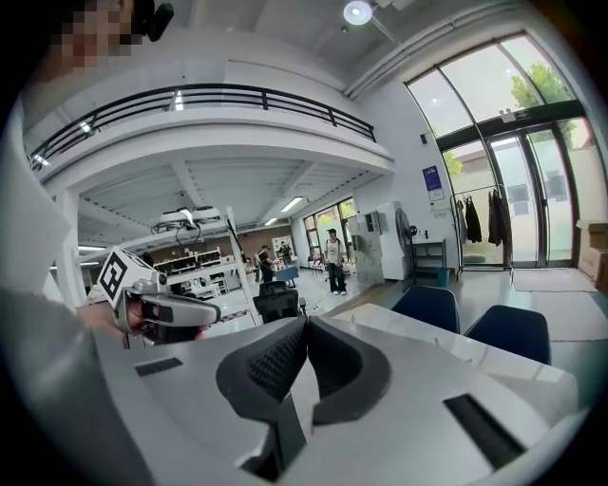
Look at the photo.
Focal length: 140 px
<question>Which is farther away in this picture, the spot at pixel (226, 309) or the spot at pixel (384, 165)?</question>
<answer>The spot at pixel (384, 165).</answer>
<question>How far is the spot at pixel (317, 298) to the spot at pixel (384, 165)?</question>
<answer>Estimated: 4.00 metres.</answer>
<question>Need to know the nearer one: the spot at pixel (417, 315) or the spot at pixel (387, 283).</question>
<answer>It's the spot at pixel (417, 315).</answer>
